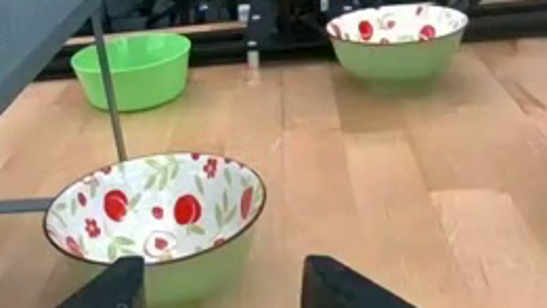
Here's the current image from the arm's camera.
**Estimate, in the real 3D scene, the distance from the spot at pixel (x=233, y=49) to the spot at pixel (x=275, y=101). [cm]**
15.3

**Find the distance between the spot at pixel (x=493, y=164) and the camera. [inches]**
19.7

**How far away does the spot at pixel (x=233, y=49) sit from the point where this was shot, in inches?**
30.3

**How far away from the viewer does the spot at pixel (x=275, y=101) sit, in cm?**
64.0

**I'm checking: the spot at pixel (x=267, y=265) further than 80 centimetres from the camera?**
No

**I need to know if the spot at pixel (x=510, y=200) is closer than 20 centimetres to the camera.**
No

